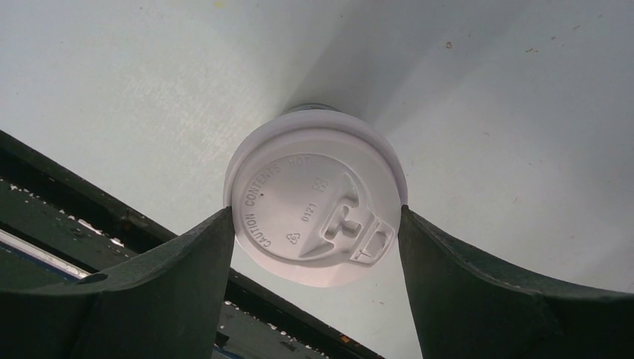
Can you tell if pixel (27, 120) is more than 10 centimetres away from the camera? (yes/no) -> yes
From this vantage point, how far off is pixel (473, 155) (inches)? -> 9.9 inches
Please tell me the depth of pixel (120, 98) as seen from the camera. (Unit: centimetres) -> 21.9 centimetres
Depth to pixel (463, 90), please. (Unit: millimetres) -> 230 millimetres
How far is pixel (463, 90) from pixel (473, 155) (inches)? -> 2.1 inches
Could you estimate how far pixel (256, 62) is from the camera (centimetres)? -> 21.4 centimetres
